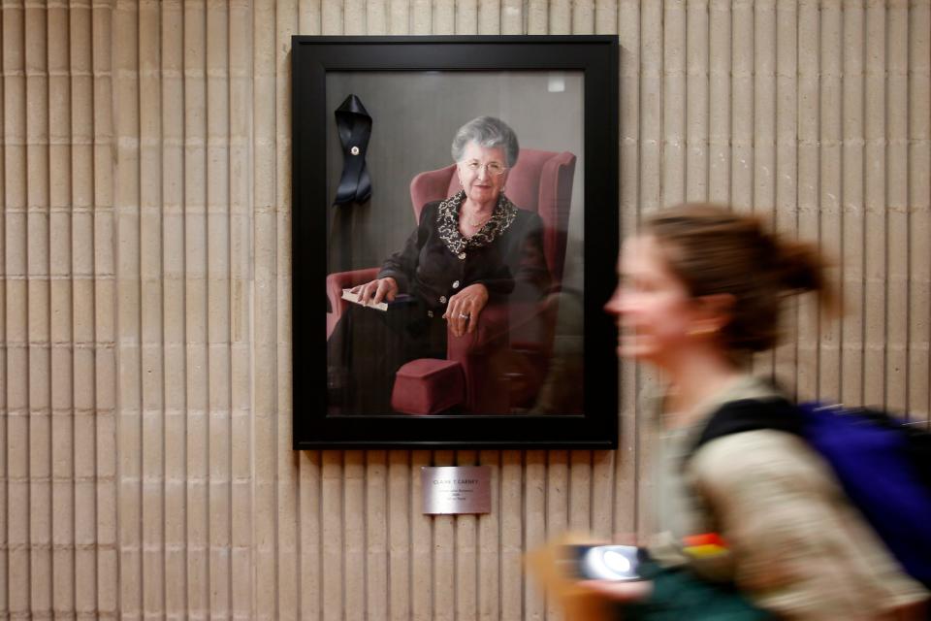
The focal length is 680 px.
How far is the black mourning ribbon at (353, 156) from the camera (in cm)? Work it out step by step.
Opposite edges: (353, 94), (353, 204)
Real span ≈ 35.5 cm
Apparent span = 204 - 94 = 110 px
Depth = focal length × real span / apparent span = 680 × 35.5 / 110 = 219.5 cm
